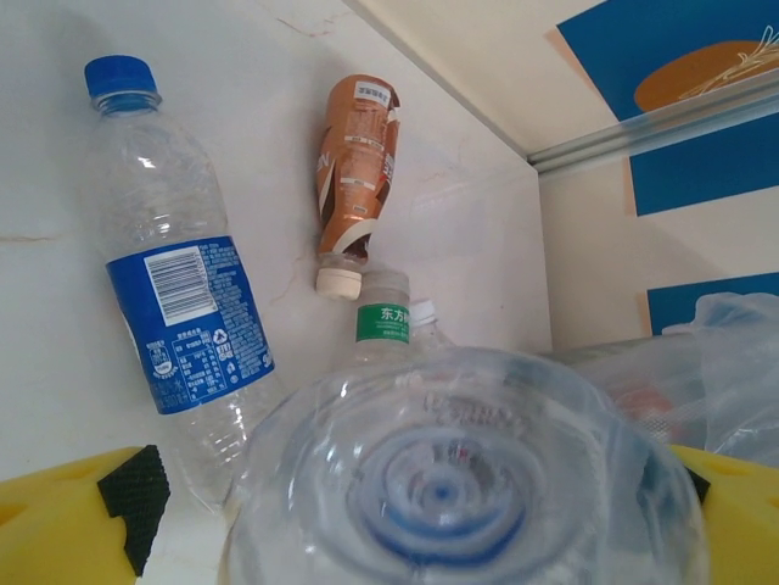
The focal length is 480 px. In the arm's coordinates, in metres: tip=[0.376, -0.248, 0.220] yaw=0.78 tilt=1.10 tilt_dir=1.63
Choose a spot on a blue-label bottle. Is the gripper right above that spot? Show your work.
Blue-label bottle: at (184, 306)
Spot straight below the gripper: (43, 452)
Gap right in the image ≈ 0.030 m
Gap up in the image ≈ 0.065 m
Image right, in the arm's axes = (cos(yaw), sin(yaw)) = (cos(0.78), sin(0.78)) = (0.711, 0.703)
Image up, in the arm's axes = (-sin(yaw), cos(yaw)) = (-0.703, 0.711)
Move = gap right * image right + gap up * image up = 0.030 * (0.711, 0.703) + 0.065 * (-0.703, 0.711) = (-0.024, 0.067) m
Goal = tip + move = (0.376, -0.248) + (-0.024, 0.067) = (0.352, -0.181) m
Length of the move = sqrt((-0.024)^2 + 0.067^2) = 0.071 m
Lined up (within 0.02 m)? 0.071 >= 0.02, so no
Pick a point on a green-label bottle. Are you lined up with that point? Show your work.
Green-label bottle: at (384, 319)
Spot straight below the gripper: (43, 452)
Gap right in the image ≈ 0.184 m
Gap up in the image ≈ 0.087 m
Image right, in the arm's axes = (cos(yaw), sin(yaw)) = (cos(0.78), sin(0.78)) = (0.711, 0.703)
Image up, in the arm's axes = (-sin(yaw), cos(yaw)) = (-0.703, 0.711)
Move = gap right * image right + gap up * image up = 0.184 * (0.711, 0.703) + 0.087 * (-0.703, 0.711) = (0.070, 0.191) m
Goal = tip + move = (0.376, -0.248) + (0.070, 0.191) = (0.446, -0.057) m
Length of the move = sqrt(0.070^2 + 0.191^2) = 0.203 m
Lined up (within 0.02 m)? 0.203 >= 0.02, so no
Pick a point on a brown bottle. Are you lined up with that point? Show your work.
Brown bottle: at (359, 171)
Spot straight below the gripper: (43, 452)
Gap right in the image ≈ 0.145 m
Gap up in the image ≈ 0.187 m
Image right, in the arm's axes = (cos(yaw), sin(yaw)) = (cos(0.78), sin(0.78)) = (0.711, 0.703)
Image up, in the arm's axes = (-sin(yaw), cos(yaw)) = (-0.703, 0.711)
Move = gap right * image right + gap up * image up = 0.145 * (0.711, 0.703) + 0.187 * (-0.703, 0.711) = (-0.028, 0.235) m
Goal = tip + move = (0.376, -0.248) + (-0.028, 0.235) = (0.348, -0.013) m
Length of the move = sqrt((-0.028)^2 + 0.235^2) = 0.237 m
Lined up (within 0.02 m)? 0.237 >= 0.02, so no
